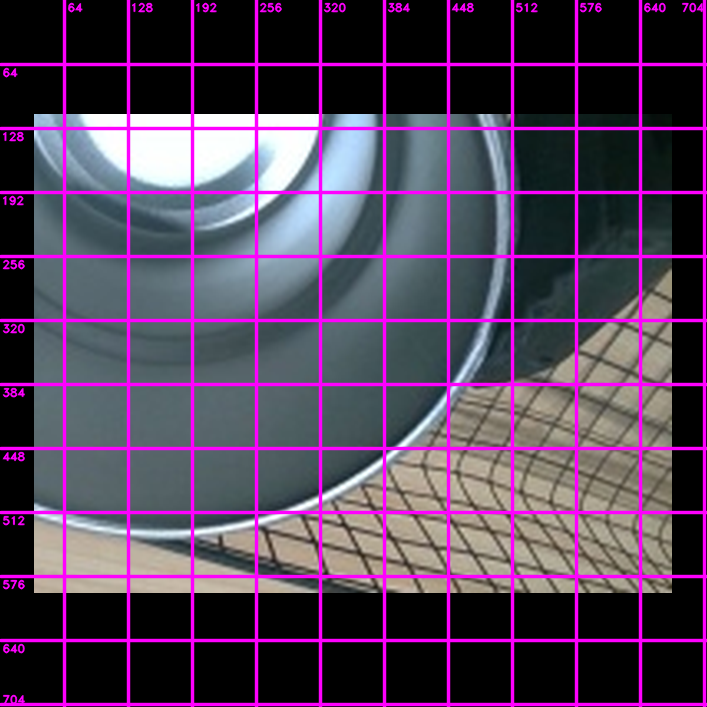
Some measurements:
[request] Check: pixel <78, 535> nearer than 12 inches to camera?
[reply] yes
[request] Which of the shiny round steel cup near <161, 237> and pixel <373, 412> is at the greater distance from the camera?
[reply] shiny round steel cup near <161, 237>
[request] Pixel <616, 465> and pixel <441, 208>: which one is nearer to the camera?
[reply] pixel <441, 208>
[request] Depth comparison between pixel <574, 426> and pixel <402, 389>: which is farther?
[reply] pixel <574, 426>
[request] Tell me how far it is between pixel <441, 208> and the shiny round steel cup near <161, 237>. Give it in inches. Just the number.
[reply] 2.0
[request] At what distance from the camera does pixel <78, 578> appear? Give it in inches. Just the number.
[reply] 9.5
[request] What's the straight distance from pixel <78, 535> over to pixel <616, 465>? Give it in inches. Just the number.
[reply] 7.5
